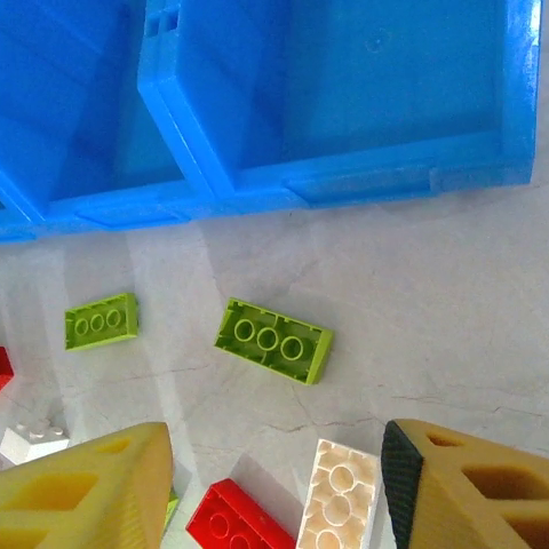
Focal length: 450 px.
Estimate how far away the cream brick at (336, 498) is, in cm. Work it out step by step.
Physical size: about 3.4 cm
Opposite edges: (308, 493), (375, 506)
Apparent size = sqrt((375 - 308)^2 + (506 - 493)^2) = 68 px
Distance = focal length * physical size / apparent size = 450 * 3.4 / 68 = 22.5 cm
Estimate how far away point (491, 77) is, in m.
0.247
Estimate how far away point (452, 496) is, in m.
0.062
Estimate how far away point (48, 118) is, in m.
0.318
